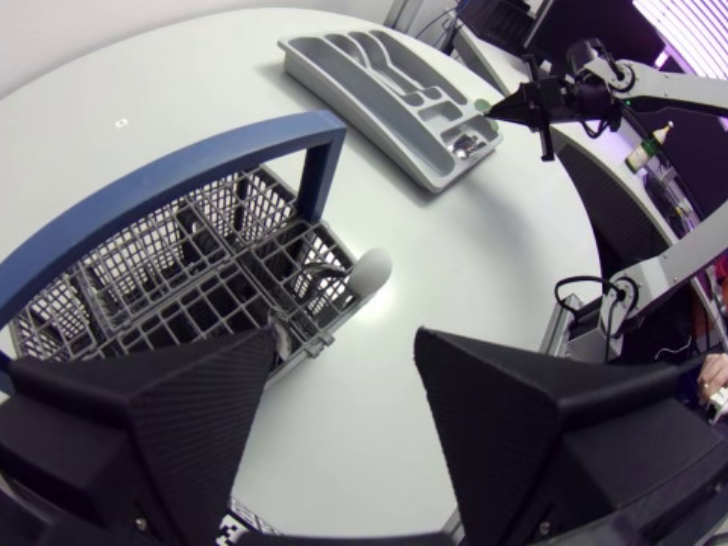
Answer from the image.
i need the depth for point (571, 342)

38.1 centimeters, roughly.

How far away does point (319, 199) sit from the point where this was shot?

Maybe 21.1 centimeters.

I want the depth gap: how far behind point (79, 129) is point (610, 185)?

Approximately 125.3 centimeters.

